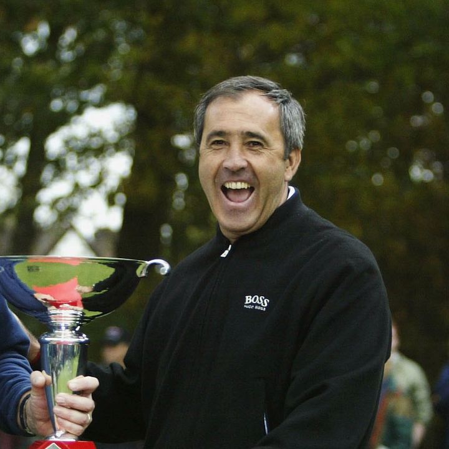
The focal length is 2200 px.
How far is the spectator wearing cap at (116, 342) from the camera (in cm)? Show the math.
Endpoints: (114, 325), (114, 363)
Real span ~ 33.5 cm
Span in pixels = 363 - 325 = 38 px
Distance from the camera = focal length * real span / span in pixels = 2200 * 33.5 / 38 = 1939.5 cm
